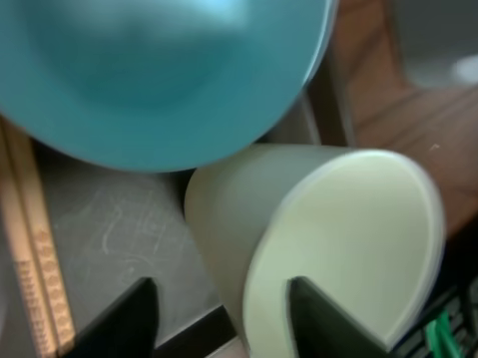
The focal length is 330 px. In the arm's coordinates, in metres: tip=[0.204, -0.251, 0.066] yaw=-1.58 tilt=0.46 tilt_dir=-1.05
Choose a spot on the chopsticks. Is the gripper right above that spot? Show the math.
Chopsticks: at (28, 248)
Going straight down, the gripper lands at: (216, 293)
Gap right in the picture ≈ -0.058 m
Gap up in the picture ≈ -0.008 m (as if seen from straight overhead; perspective puts the point's pixel above the landing spot)
Picture right, in the arm's axes = (cos(yaw), sin(yaw)) = (cos(-1.58), sin(-1.58)) = (-0.009, -1.000)
Picture up, in the arm's axes = (-sin(yaw), cos(yaw)) = (1.000, -0.009)
Move = gap right × picture right + gap up × picture up = -0.058 × (-0.009, -1.000) + (-0.008) × (1.000, -0.009) = (-0.007, 0.058) m
Target = tip + move = (0.204, -0.251) + (-0.007, 0.058) = (0.197, -0.193) m
Distance to move = √((-0.007)² + 0.058²) = 0.058 m
Lined up (within 0.02 m)? 0.058 ≥ 0.02, so no
